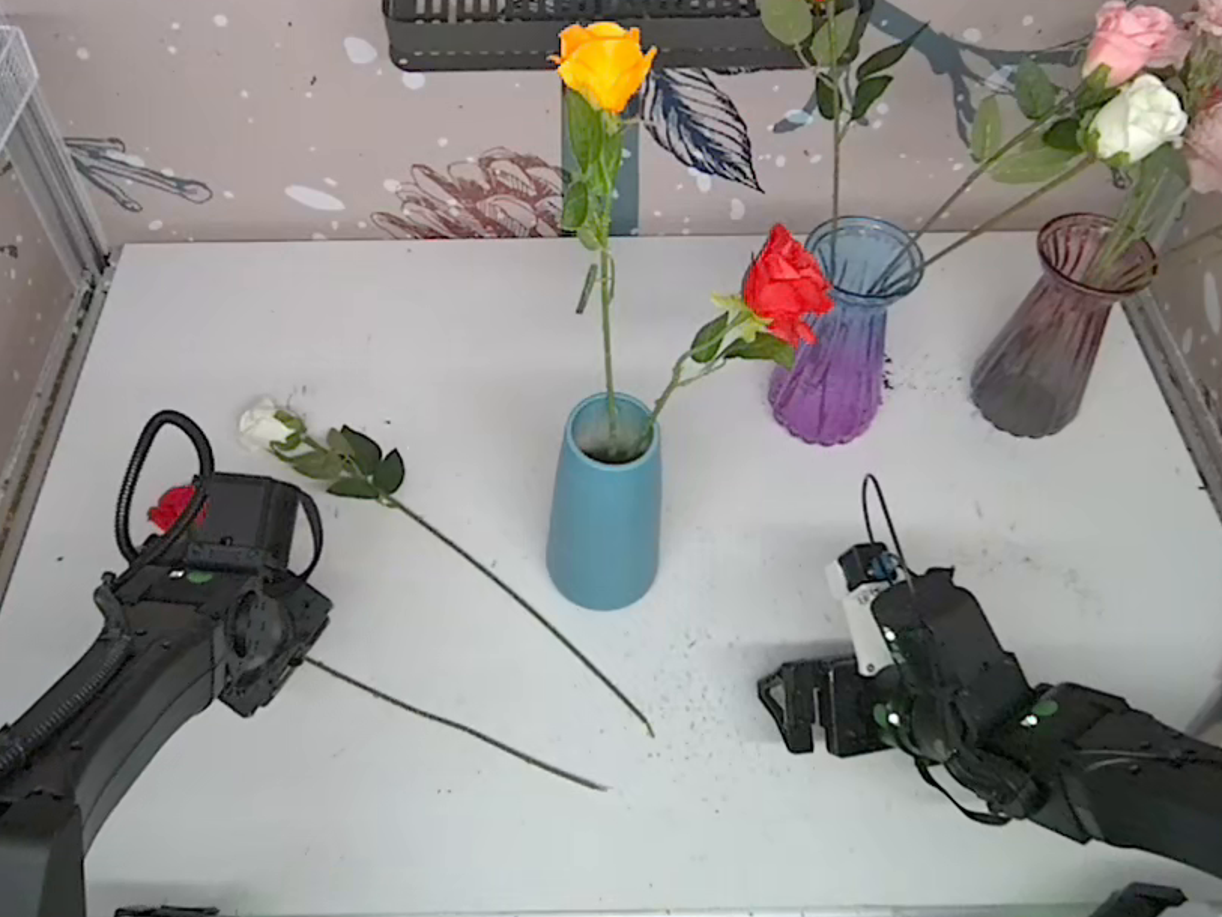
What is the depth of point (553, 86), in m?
0.74
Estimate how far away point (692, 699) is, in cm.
90.0
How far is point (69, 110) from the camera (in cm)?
114.8
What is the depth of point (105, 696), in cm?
53.5
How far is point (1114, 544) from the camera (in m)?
1.00
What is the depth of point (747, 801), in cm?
85.7
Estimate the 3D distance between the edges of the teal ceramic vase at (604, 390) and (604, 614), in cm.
23.1
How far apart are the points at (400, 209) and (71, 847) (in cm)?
89.9
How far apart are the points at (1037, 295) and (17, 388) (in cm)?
102.7
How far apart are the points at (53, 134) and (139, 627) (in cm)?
75.2
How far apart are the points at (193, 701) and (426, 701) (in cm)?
32.6
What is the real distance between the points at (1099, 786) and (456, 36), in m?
0.73
